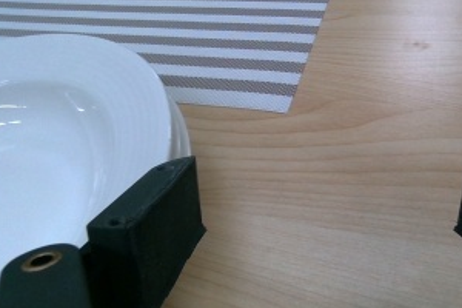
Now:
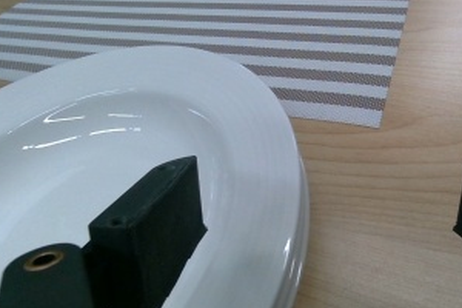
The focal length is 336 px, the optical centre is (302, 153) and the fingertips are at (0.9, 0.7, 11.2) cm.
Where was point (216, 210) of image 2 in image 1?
[98, 199]
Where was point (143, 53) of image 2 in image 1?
[34, 42]
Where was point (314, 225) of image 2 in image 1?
[214, 209]
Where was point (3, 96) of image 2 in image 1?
out of view
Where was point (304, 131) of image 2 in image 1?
[214, 119]
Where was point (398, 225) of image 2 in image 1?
[294, 206]
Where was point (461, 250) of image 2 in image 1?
[351, 226]
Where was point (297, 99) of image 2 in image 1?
[207, 87]
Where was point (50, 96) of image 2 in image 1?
out of view
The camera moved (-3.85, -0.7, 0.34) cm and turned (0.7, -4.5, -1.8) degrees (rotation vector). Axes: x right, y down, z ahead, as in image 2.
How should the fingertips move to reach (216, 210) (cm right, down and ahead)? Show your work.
In image 1: (98, 199)
Lens distortion: small
With the camera's turn undone = (98, 199) rotated by (-0.7, 4.5, 1.8) degrees = (131, 195)
Disparity in x = 131 − 216 = -85 px
Pixels from centre = 131 − 302 = -171 px
Depth = (focal length × move right − pixels from centre × move ahead) ÷ disparity = (336 × (-3.85) − (-171) × 0.34) ÷ (-85) = (-1293.6 − (-58.14)) ÷ (-85) = -1235.46 ÷ (-85) = 14.5 cm
Right of the camera = (x − centre x) × depth ÷ focal length = (216 − 302) × 14.5 ÷ 336 = -3.7 cm
Down from the camera = (y − centre y) × depth ÷ focal length = (210 − 153) × 14.5 ÷ 336 = 2.5 cm
From the fingertips = (right, down, depth) − fingertips = (-3.7, 2.5, 14.5) − (0.9, 0.7, 11.2) = (-4.6, 1.8, 3.3) cm
Would closing now pinch that exact spot? no
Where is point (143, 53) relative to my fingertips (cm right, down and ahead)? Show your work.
In image 1: (34, 42)
Lens distortion: small
With the camera's turn undone = (34, 42) rotated by (-0.7, 4.5, 1.8) degrees = (79, 45)
Disparity in x = 79 − 143 = -64 px
Pixels from centre = 79 − 302 = -223 px
Depth = (focal length × move right − pixels from centre × move ahead) ÷ disparity = (336 × (-3.85) − (-223) × 0.34) ÷ (-64) = (-1293.6 − (-75.82)) ÷ (-64) = -1217.78 ÷ (-64) = 19.0 cm
Right of the camera = (x − centre x) × depth ÷ focal length = (143 − 302) × 19.0 ÷ 336 = -9.0 cm
Down from the camera = (y − centre y) × depth ÷ focal length = (53 − 153) × 19.0 ÷ 336 = -5.7 cm
From the fingertips = (right, down, depth) − fingertips = (-9.0, -5.7, 19.0) − (0.9, 0.7, 11.2) = (-9.9, -6.4, 7.8) cm
Would closing now pinch that exact spot? no
